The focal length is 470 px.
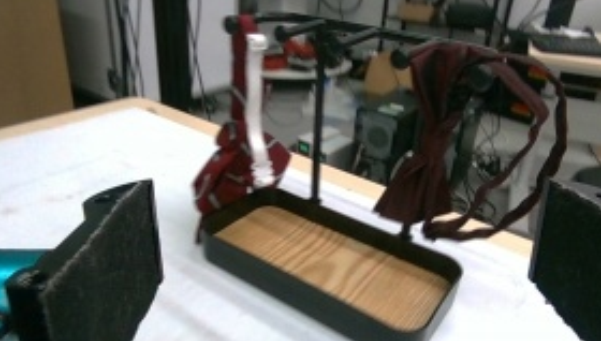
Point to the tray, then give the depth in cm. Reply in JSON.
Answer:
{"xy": [325, 320], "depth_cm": 32.7}

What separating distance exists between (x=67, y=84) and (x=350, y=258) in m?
1.92

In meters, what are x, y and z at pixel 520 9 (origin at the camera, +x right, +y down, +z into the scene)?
(1.320, -0.966, 2.834)

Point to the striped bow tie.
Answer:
[232,172]

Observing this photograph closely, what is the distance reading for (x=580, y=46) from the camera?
1341mm

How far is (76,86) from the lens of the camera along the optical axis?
7.646 ft

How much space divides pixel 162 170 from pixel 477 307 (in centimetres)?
35.9

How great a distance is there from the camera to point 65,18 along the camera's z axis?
2.22 meters

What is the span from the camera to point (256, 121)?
37.1 centimetres

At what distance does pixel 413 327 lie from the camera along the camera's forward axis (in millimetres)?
320

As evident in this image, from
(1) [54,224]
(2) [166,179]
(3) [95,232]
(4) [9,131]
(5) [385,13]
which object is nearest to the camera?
(3) [95,232]

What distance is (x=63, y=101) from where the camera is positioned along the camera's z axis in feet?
6.42

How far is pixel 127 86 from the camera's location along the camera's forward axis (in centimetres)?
137.9

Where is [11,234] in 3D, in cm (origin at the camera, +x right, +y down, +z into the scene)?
(-25.4, 5.7, 40.3)

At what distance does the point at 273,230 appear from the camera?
1.370ft

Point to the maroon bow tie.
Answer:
[426,144]

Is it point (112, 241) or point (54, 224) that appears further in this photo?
point (54, 224)

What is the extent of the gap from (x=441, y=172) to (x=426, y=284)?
105 millimetres

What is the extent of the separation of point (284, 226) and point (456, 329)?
0.556 feet

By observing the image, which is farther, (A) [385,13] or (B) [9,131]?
(A) [385,13]
